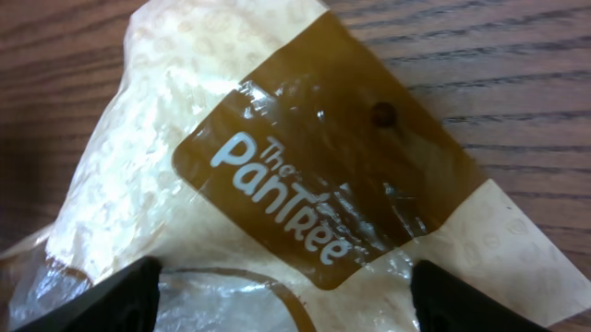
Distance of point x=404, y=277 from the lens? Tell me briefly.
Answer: 94 mm.
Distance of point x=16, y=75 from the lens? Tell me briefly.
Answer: 144 mm.
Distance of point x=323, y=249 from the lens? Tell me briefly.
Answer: 95 mm.
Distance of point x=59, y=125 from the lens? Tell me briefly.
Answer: 139 mm.
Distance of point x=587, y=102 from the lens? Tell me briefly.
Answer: 81 mm.
